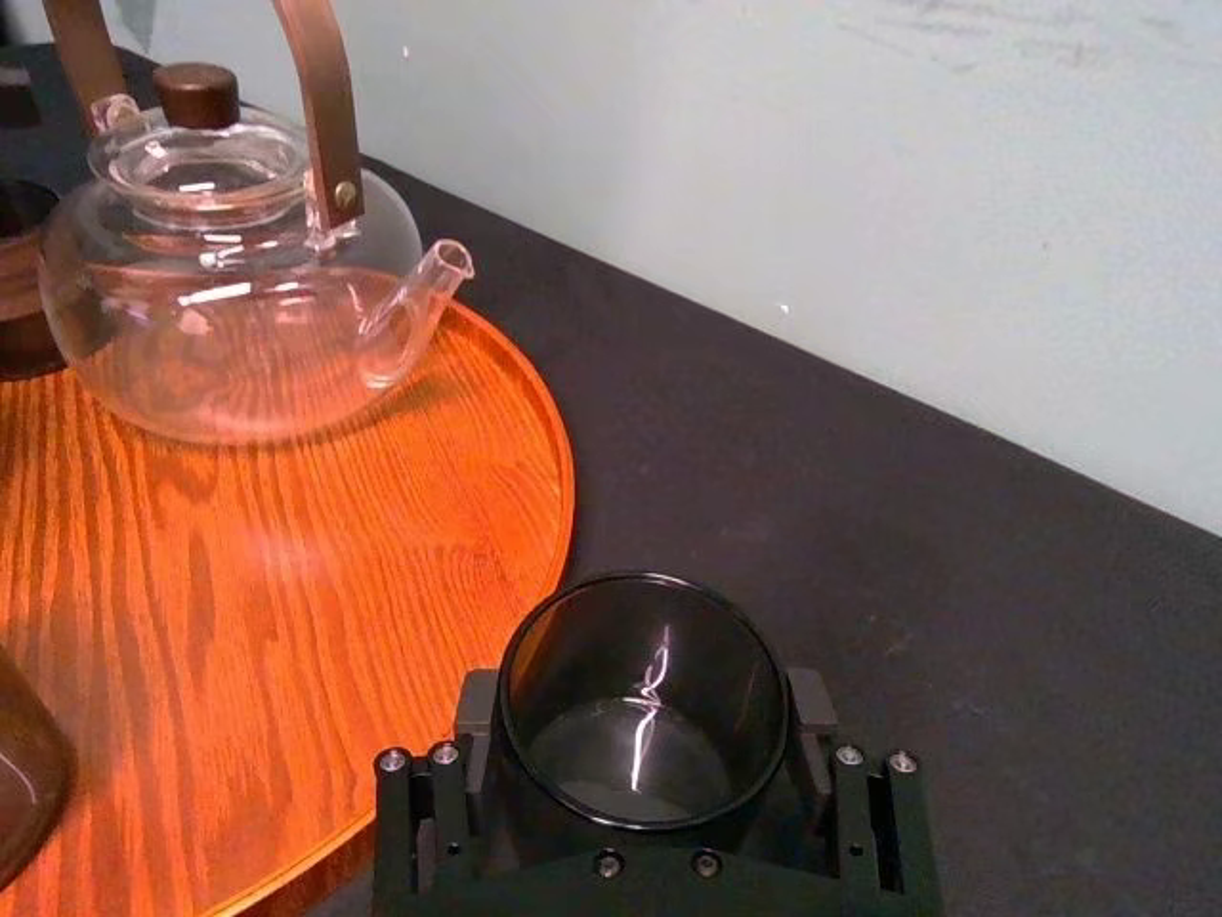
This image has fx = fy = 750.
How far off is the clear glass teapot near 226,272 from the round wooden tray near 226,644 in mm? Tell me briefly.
Roughly 126mm.

